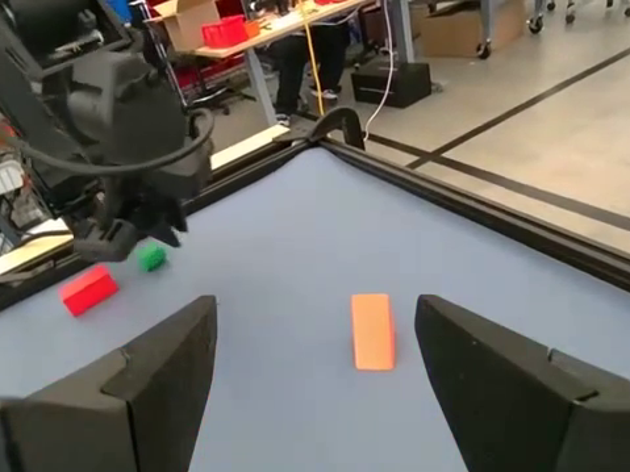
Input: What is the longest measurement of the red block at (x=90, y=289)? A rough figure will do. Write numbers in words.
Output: six centimetres
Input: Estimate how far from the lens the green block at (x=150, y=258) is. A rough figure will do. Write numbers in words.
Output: fifty-three centimetres
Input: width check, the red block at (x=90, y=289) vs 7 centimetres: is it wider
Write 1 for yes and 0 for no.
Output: 0
